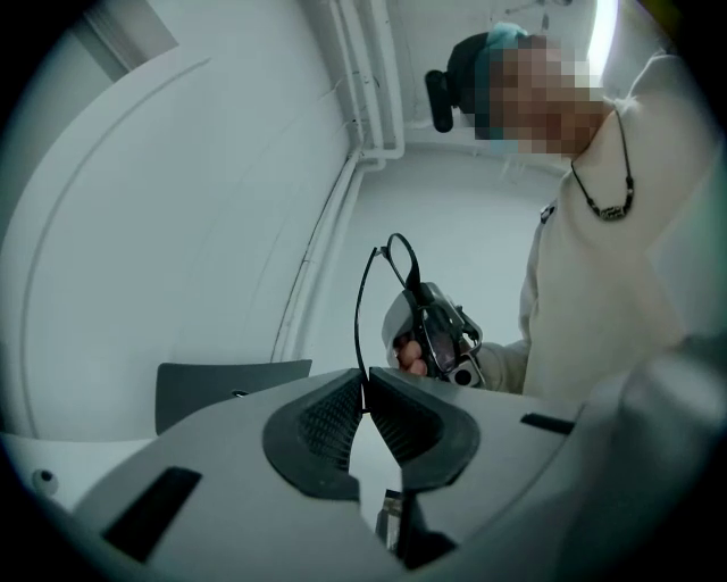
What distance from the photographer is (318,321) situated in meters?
1.05

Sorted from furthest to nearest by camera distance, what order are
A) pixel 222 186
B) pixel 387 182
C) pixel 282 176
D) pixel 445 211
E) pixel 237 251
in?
pixel 387 182
pixel 445 211
pixel 282 176
pixel 237 251
pixel 222 186

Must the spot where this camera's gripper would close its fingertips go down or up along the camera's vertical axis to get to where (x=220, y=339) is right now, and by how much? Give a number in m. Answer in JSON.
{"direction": "down", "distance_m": 0.160}

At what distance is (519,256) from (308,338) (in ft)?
5.97

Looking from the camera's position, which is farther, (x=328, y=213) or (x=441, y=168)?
(x=441, y=168)

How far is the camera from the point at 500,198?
1409 millimetres

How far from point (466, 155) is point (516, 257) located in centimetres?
152.3

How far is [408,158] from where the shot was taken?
1.73 metres

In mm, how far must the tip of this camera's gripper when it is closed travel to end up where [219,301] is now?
695

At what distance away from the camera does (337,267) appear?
1288mm

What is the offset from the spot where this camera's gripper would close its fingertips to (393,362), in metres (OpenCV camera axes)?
(0.021, 0.022, 0.048)

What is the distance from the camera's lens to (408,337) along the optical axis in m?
0.15

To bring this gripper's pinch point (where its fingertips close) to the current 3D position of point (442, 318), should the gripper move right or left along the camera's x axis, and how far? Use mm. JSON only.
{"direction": "right", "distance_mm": 56}

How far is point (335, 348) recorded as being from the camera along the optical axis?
1087 millimetres

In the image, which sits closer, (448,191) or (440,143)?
(448,191)

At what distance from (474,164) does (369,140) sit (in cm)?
133.1

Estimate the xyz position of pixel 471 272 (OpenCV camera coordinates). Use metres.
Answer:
(0.839, -0.101, 1.198)

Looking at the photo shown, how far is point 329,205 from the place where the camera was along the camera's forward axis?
1.17 m

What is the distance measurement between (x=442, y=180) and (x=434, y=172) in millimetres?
154

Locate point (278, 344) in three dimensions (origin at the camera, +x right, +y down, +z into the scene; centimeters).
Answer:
(-46.4, 32.7, 85.1)

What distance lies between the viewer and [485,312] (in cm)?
109.3

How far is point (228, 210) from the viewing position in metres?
0.51

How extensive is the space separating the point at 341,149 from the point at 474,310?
166.8cm

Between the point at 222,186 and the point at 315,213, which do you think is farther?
the point at 315,213

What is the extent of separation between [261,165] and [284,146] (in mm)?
203

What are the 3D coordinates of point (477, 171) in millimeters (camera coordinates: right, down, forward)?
(1339, -1346, 1572)

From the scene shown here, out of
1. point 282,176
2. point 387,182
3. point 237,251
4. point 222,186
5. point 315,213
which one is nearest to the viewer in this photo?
point 222,186
